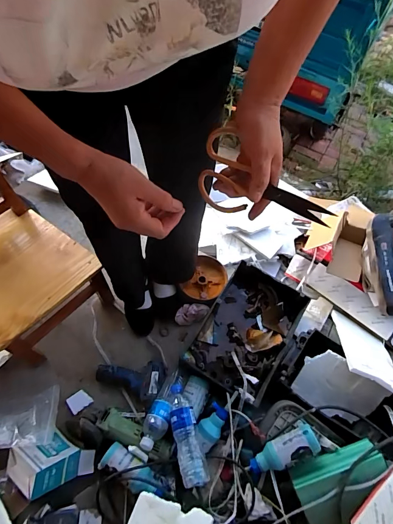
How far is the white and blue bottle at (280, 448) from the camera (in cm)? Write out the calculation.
Opposite edges: (249, 470), (316, 434)
True span ≈ 18.5 cm
Apparent span = √((316 - 249)² + (470 - 434)²) = 76 px
Focal length ≈ 340 px
Depth = focal length × true span / apparent span = 340 × 18.5 / 76 = 82.8 cm
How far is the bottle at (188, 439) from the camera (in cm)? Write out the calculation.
Opposite edges: (189, 377), (200, 486)
True span ≈ 27.3 cm
Apparent span = √((200 - 189)² + (486 - 377)²) = 110 px
Depth = focal length × true span / apparent span = 340 × 27.3 / 110 = 84.4 cm
